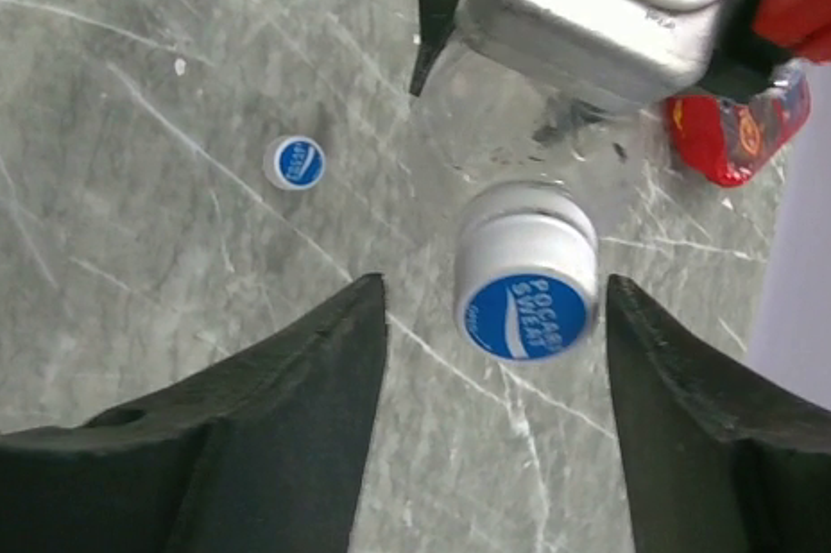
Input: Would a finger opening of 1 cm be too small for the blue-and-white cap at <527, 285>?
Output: Yes
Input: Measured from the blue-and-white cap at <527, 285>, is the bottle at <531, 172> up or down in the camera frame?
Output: Up
